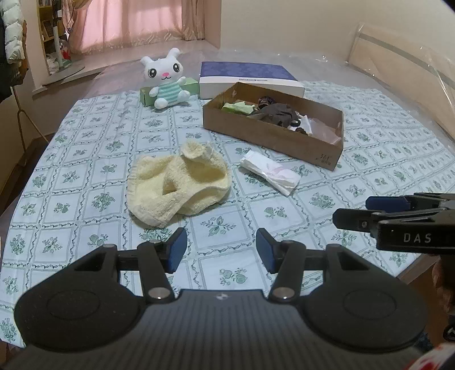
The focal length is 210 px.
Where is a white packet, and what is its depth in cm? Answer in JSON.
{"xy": [270, 175], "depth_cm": 39.1}
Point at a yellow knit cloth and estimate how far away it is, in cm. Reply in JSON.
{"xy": [176, 188], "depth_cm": 33.1}
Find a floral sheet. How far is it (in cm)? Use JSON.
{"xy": [85, 176], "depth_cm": 39.2}
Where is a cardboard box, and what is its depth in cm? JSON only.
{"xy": [273, 137], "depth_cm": 45.1}
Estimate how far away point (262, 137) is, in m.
0.466
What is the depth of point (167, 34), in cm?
167.9
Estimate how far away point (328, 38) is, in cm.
132.3
